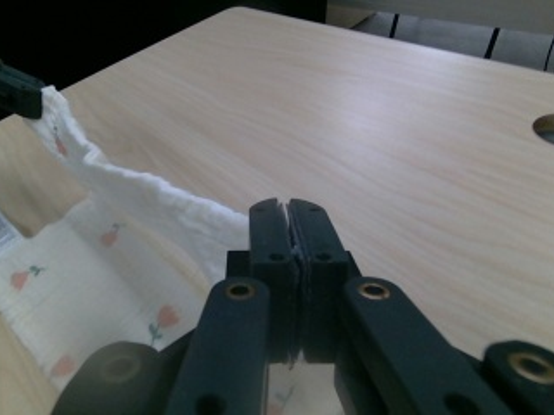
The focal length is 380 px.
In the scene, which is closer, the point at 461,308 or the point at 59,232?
the point at 461,308

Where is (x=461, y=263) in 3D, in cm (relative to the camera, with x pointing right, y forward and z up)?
(12.0, 25.5, -3.7)

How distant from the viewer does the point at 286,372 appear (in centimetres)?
21.9

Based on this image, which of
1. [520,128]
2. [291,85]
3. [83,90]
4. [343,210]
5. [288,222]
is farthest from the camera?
[83,90]

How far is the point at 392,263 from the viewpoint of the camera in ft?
0.858

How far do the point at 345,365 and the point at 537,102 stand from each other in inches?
15.25

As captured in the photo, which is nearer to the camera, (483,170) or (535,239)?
(535,239)

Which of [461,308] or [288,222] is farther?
[461,308]

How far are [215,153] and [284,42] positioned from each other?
251mm

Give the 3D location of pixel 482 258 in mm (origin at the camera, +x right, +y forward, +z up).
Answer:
(134, 256, -34)

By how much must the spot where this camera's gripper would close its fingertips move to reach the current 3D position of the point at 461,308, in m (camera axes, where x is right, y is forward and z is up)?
(0.110, 0.121, -0.055)

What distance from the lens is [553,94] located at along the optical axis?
0.368 m

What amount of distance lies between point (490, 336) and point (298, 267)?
189mm

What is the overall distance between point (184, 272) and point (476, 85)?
34.3 cm

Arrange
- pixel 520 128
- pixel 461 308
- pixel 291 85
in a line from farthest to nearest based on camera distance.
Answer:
pixel 291 85 > pixel 520 128 > pixel 461 308

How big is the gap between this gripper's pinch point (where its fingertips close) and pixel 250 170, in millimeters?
241

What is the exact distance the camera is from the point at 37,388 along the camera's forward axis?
0.749ft

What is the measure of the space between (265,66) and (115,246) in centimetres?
30.9

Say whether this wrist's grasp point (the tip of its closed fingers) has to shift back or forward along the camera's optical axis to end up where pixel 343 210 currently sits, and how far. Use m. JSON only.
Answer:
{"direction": "forward", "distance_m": 0.188}

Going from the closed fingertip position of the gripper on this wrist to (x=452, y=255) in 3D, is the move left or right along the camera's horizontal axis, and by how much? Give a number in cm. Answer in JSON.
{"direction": "right", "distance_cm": 11.7}

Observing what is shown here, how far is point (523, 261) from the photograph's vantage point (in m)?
0.251

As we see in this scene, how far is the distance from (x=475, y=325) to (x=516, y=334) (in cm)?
2.1

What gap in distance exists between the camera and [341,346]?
7.8cm

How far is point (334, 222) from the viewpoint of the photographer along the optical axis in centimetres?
29.3

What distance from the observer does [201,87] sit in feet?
1.569

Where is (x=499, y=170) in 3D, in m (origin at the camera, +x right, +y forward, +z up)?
(0.176, 0.310, 0.030)

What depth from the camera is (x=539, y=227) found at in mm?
268
